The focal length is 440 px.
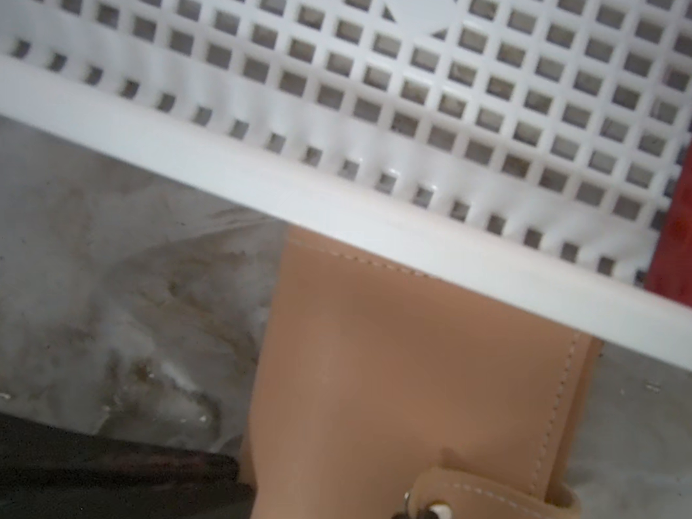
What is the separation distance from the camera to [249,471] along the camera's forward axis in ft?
0.348

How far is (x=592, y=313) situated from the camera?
0.065 metres

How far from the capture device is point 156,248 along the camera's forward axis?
4.89 inches

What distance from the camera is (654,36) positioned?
3.79 inches

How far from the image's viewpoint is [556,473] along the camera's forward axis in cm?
9.3

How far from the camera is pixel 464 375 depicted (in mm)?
94

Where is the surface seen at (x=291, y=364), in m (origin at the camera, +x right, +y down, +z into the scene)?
(-0.012, 0.023, 0.103)

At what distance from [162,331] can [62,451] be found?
0.040m

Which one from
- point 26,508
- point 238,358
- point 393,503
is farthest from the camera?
point 238,358

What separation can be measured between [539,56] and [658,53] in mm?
27

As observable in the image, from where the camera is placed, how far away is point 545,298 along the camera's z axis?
0.066 meters

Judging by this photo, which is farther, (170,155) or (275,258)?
(275,258)

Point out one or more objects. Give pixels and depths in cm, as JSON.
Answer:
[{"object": "white basket", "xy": [135, 115], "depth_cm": 7.9}, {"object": "folded card holder", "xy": [394, 386], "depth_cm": 9.8}, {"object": "grey marbled bench", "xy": [0, 277], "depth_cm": 13.3}]

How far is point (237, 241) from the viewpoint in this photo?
12.0 centimetres

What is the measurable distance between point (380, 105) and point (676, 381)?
99 mm

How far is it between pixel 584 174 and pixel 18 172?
0.144m

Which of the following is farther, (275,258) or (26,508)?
(275,258)

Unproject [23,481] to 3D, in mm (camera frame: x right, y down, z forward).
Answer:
(-54, 36, 83)
